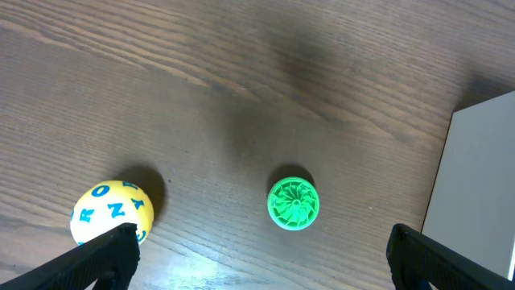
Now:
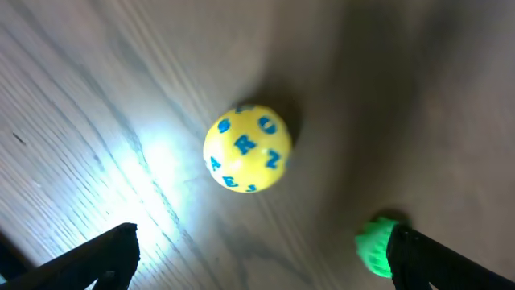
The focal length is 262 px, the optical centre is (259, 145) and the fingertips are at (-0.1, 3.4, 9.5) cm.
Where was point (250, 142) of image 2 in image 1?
[89, 210]
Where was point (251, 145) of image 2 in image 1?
[90, 212]
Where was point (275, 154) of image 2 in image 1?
[115, 204]
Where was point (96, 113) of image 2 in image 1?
out of view
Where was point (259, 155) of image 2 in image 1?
[100, 214]
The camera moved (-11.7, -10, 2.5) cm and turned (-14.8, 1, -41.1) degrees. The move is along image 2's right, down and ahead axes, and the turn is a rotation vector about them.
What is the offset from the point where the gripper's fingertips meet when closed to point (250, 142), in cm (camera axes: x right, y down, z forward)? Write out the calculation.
Same point in image 1: (89, 210)
Lens distortion: small
Without the rotation = (89, 210) rotated by (14.8, -1, 41.1) degrees = (100, 13)
Disparity in x = 100 − 250 = -150 px
Pixels from centre = 100 − 259 = -159 px
Depth = (focal length × move right − pixels from centre × move ahead) ÷ disparity = (262 × (-11.7) − (-159) × 2.5) ÷ (-150) = (-3065.4 − (-397.5)) ÷ (-150) = -2667.9 ÷ (-150) = 17.8 cm
Right of the camera = (x − centre x) × depth ÷ focal length = (250 − 259) × 17.8 ÷ 262 = -0.6 cm
Down from the camera = (y − centre y) × depth ÷ focal length = (142 − 145) × 17.8 ÷ 262 = -0.2 cm
Offset = (right, down, depth) − fingertips = (-0.6, -0.2, 17.8) − (-0.1, 3.4, 9.5) = (-0.5, -3.6, 8.3) cm
Between the fingers? no
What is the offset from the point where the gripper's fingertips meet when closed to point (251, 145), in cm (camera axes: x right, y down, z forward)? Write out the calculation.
Same point in image 1: (90, 212)
Lens distortion: small
Without the rotation = (90, 212) rotated by (14.8, -1, 41.1) degrees = (100, 16)
Disparity in x = 100 − 251 = -151 px
Pixels from centre = 100 − 259 = -159 px
Depth = (focal length × move right − pixels from centre × move ahead) ÷ disparity = (262 × (-11.7) − (-159) × 2.5) ÷ (-151) = (-3065.4 − (-397.5)) ÷ (-151) = -2667.9 ÷ (-151) = 17.7 cm
Right of the camera = (x − centre x) × depth ÷ focal length = (251 − 259) × 17.7 ÷ 262 = -0.5 cm
Down from the camera = (y − centre y) × depth ÷ focal length = (145 − 145) × 17.7 ÷ 262 = 0.0 cm
Offset = (right, down, depth) − fingertips = (-0.5, 0.0, 17.7) − (-0.1, 3.4, 9.5) = (-0.4, -3.4, 8.2) cm
Between the fingers? no
